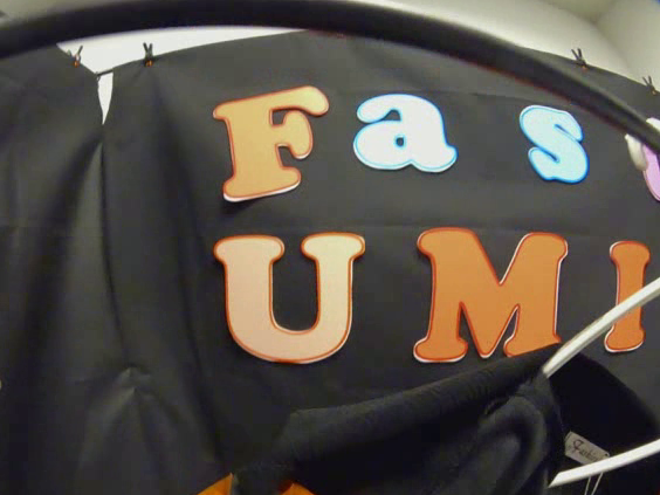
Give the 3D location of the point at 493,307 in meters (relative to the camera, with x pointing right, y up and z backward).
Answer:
(0.350, -0.128, -0.740)

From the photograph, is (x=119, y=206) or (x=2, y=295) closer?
(x=2, y=295)

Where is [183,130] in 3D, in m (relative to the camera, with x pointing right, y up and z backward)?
(-0.355, 0.354, -0.876)

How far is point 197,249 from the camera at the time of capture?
0.827m

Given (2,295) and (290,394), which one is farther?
(290,394)

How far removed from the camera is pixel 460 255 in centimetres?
75.2

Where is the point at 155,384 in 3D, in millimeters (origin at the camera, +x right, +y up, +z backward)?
(-411, -368, -772)

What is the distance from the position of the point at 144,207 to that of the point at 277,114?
421mm

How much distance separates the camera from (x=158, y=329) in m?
0.798

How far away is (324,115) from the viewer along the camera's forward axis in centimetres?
86.9

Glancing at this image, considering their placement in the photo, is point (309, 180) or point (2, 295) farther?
point (309, 180)

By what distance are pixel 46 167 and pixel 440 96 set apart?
94.1 centimetres

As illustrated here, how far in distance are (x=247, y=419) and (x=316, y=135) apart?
78.1cm

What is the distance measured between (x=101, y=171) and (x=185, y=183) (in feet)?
0.792

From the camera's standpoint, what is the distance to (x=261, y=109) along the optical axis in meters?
0.879

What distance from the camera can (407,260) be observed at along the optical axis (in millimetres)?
766

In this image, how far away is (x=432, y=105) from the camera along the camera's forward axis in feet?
2.855

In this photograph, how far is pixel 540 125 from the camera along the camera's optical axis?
0.835 m

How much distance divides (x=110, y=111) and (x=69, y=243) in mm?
499

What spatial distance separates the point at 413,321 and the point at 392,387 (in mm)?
168

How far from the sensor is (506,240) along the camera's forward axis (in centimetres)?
76.5
